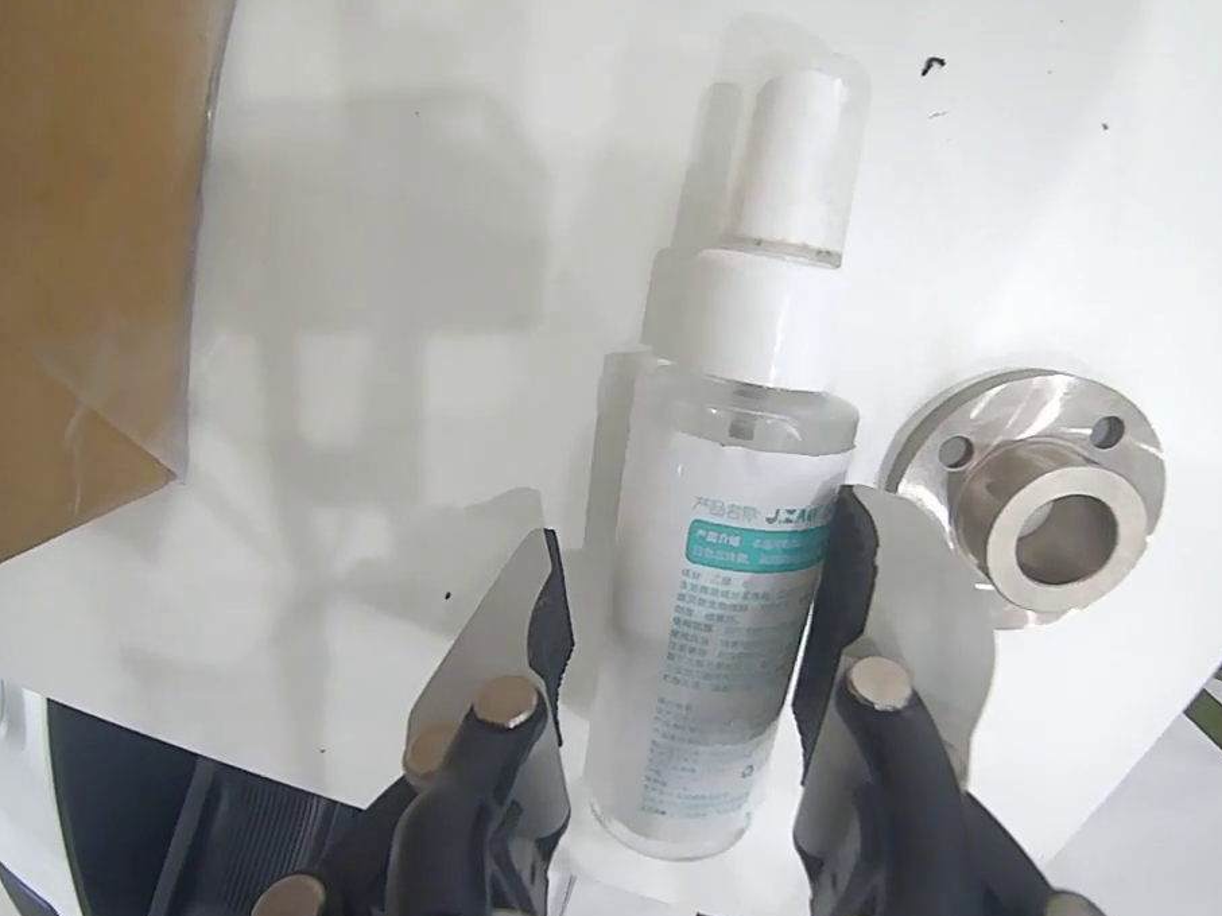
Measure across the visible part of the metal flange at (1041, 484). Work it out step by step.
True span: about 4.7 cm
Endpoints: (963, 386), (1119, 581)
Apparent span = sqrt((1119 - 963)^2 + (581 - 386)^2) = 250 px
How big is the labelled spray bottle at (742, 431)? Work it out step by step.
True span: about 13.4 cm
Endpoints: (675, 857), (799, 71)
Apparent span = sqrt((799 - 675)^2 + (857 - 71)^2) = 796 px
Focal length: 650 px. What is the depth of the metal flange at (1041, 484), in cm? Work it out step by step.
Distance = focal length * true span / apparent span = 650 * 4.7 / 250 = 12.2 cm
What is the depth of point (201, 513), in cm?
14.9
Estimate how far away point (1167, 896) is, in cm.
105.4
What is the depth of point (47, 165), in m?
0.088
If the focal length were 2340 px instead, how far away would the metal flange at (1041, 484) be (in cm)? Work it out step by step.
Distance = focal length * true span / apparent span = 2340 * 4.7 / 250 = 44.0 cm
